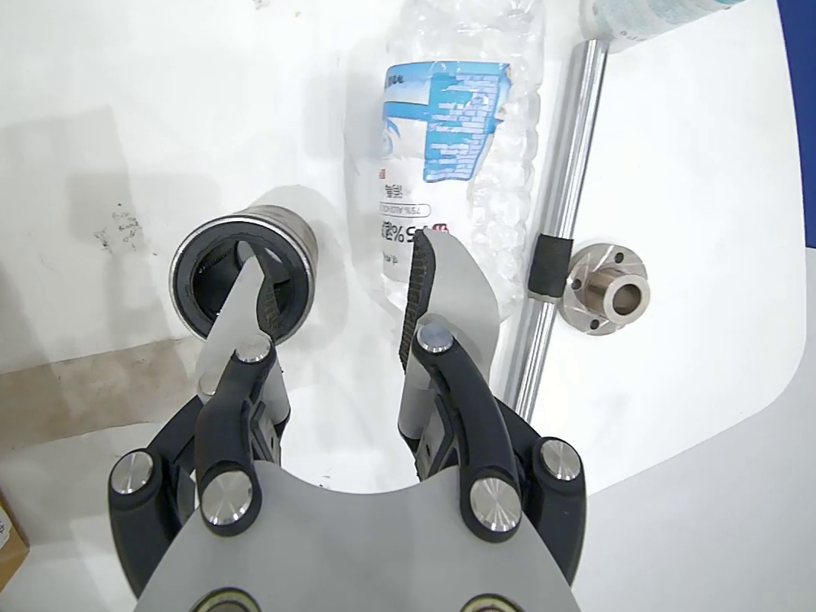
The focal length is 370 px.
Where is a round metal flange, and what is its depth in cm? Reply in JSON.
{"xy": [608, 294], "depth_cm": 20.4}
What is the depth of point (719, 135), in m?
0.22
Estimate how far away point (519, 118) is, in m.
0.15
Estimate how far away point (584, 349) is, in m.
0.24
